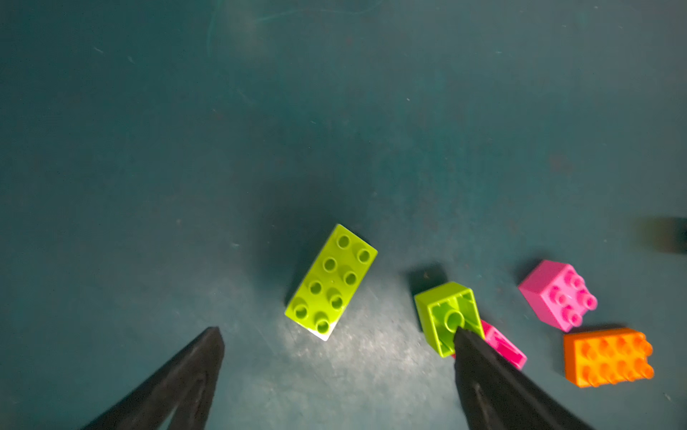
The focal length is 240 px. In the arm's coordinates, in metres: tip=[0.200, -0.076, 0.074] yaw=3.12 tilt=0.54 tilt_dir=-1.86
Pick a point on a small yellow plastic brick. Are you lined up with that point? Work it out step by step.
Small yellow plastic brick: pixel (323, 296)
Spot straight below the gripper: (326, 300)
Gap right in the image ≈ -0.001 m
Gap up in the image ≈ 0.002 m
Image right, in the arm's axes = (cos(yaw), sin(yaw)) = (cos(3.12), sin(3.12)) = (-1.000, 0.022)
Image up, in the arm's axes = (-sin(yaw), cos(yaw)) = (-0.022, -1.000)
Move = gap right * image right + gap up * image up = -0.001 * (-1.000, 0.022) + 0.002 * (-0.022, -1.000) = (0.001, -0.002) m
Target = tip + move = (0.200, -0.076) + (0.001, -0.002) = (0.201, -0.078) m
Length of the move = sqrt(0.001^2 + (-0.002)^2) = 0.002 m
Lined up (within 0.02 m)? 0.002 < 0.02, so yes
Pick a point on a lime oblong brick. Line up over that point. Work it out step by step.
Lime oblong brick: pixel (447, 306)
Spot straight below the gripper: (326, 300)
Gap right in the image ≈ 0.077 m
Gap up in the image ≈ -0.005 m
Image right, in the arm's axes = (cos(yaw), sin(yaw)) = (cos(3.12), sin(3.12)) = (-1.000, 0.022)
Image up, in the arm's axes = (-sin(yaw), cos(yaw)) = (-0.022, -1.000)
Move = gap right * image right + gap up * image up = 0.077 * (-1.000, 0.022) + (-0.005) * (-0.022, -1.000) = (-0.077, 0.007) m
Target = tip + move = (0.200, -0.076) + (-0.077, 0.007) = (0.123, -0.069) m
Length of the move = sqrt((-0.077)^2 + 0.007^2) = 0.077 m
Lined up already (within 0.02 m)? 0.077 >= 0.02, so no
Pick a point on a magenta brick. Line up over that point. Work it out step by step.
Magenta brick: pixel (554, 290)
Spot straight below the gripper: (326, 300)
Gap right in the image ≈ 0.157 m
Gap up in the image ≈ 0.000 m
Image right, in the arm's axes = (cos(yaw), sin(yaw)) = (cos(3.12), sin(3.12)) = (-1.000, 0.022)
Image up, in the arm's axes = (-sin(yaw), cos(yaw)) = (-0.022, -1.000)
Move = gap right * image right + gap up * image up = 0.157 * (-1.000, 0.022) + 0.000 * (-0.022, -1.000) = (-0.157, 0.003) m
Target = tip + move = (0.200, -0.076) + (-0.157, 0.003) = (0.043, -0.073) m
Length of the move = sqrt((-0.157)^2 + 0.003^2) = 0.157 m
Lined up already (within 0.02 m)? 0.157 >= 0.02, so no
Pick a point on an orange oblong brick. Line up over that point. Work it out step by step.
Orange oblong brick: pixel (607, 356)
Spot straight below the gripper: (326, 300)
Gap right in the image ≈ 0.206 m
Gap up in the image ≈ -0.048 m
Image right, in the arm's axes = (cos(yaw), sin(yaw)) = (cos(3.12), sin(3.12)) = (-1.000, 0.022)
Image up, in the arm's axes = (-sin(yaw), cos(yaw)) = (-0.022, -1.000)
Move = gap right * image right + gap up * image up = 0.206 * (-1.000, 0.022) + (-0.048) * (-0.022, -1.000) = (-0.205, 0.053) m
Target = tip + move = (0.200, -0.076) + (-0.205, 0.053) = (-0.005, -0.023) m
Length of the move = sqrt((-0.205)^2 + 0.053^2) = 0.212 m
Lined up already (within 0.02 m)? 0.212 >= 0.02, so no
